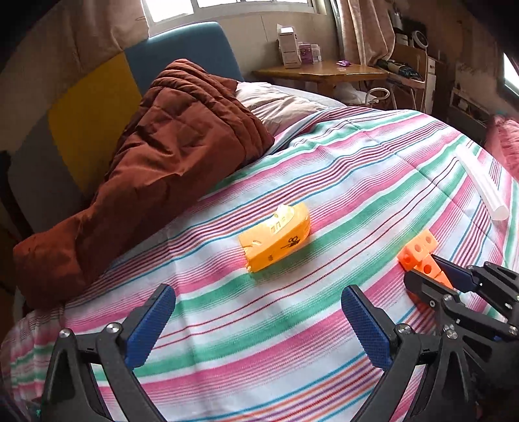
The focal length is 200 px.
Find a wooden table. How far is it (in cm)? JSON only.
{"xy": [324, 73], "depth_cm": 55.0}
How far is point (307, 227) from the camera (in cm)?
16.7
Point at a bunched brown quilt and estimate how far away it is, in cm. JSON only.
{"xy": [146, 169], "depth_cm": 20.3}
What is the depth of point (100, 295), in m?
0.175
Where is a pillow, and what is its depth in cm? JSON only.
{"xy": [276, 104], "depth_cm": 35.0}
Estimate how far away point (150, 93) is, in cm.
30.2
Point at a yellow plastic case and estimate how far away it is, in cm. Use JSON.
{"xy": [276, 240], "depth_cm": 15.5}
